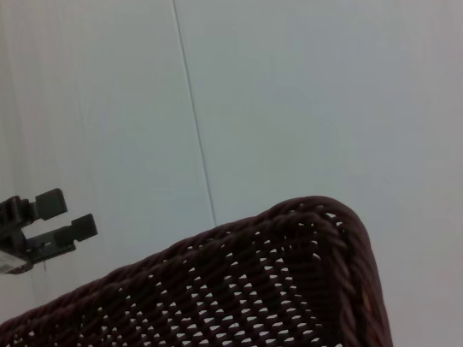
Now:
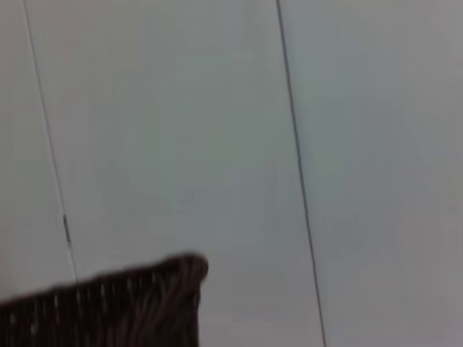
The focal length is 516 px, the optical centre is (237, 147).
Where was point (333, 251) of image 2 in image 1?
out of view
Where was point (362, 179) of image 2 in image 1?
out of view
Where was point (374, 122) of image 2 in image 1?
out of view
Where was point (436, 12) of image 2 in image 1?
out of view
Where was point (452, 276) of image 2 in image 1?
out of view
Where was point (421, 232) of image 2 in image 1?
out of view
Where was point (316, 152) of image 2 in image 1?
out of view
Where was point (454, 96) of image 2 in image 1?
out of view
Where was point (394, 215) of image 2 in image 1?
out of view
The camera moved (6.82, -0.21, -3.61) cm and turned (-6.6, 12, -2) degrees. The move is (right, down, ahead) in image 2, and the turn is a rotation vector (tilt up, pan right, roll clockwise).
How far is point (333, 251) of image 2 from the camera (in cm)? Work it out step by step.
Match in image 1: out of view, so can't triangulate
Depth ≈ 45.6 cm
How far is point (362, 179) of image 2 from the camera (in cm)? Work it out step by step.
Match in image 1: out of view, so can't triangulate
Depth ≈ 43.0 cm
